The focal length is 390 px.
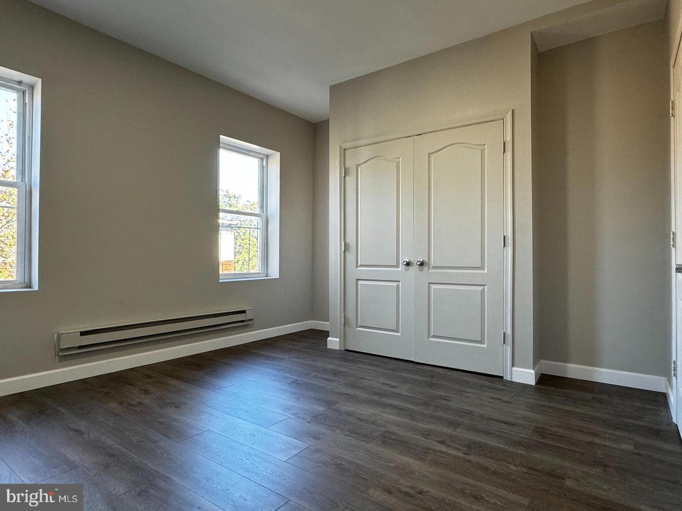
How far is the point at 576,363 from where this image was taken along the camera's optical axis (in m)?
3.30

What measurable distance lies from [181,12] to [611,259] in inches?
155

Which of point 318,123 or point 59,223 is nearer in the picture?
point 59,223

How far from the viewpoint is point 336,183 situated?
4316 millimetres

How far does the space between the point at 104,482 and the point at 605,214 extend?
3.75m

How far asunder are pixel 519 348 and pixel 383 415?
4.59 ft

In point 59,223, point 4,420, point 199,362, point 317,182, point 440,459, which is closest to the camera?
point 440,459

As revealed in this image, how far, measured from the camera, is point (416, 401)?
2.73 metres

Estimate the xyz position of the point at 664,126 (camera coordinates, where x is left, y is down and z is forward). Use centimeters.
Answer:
(-245, -98, 298)

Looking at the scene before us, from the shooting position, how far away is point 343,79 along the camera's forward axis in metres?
4.24

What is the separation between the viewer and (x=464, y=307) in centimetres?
348

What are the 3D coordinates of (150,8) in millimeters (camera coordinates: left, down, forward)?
(1464, -1905, 3033)

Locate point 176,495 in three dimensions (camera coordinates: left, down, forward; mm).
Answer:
(679, 994, 1630)

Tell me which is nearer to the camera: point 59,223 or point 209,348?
point 59,223

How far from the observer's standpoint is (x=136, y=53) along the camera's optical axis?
11.9ft

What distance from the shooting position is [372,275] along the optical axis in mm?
4074

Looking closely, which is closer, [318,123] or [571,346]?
[571,346]

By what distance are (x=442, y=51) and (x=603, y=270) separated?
2363mm

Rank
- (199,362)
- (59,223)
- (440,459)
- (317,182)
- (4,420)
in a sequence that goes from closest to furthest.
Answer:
(440,459), (4,420), (59,223), (199,362), (317,182)

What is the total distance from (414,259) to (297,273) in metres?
2.09

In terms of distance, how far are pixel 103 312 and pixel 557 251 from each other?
394cm

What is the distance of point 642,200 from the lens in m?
3.05

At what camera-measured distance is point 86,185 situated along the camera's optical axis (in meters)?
3.28
